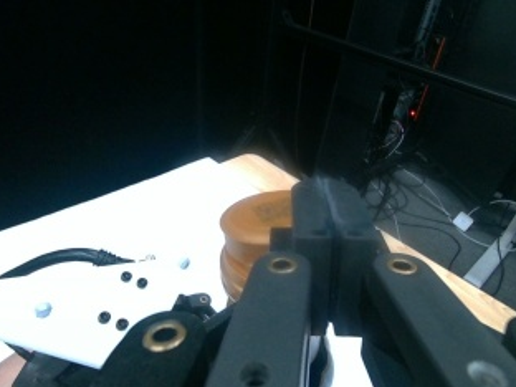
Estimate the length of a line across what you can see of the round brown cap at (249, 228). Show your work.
Real size ≈ 3.5 cm
Edges: (219, 270), (277, 191)
Size in the image = √((277 - 219)² + (270 - 191)²) = 98 px
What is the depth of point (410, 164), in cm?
204.1
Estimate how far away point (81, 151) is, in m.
1.02
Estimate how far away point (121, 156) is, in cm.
112.4
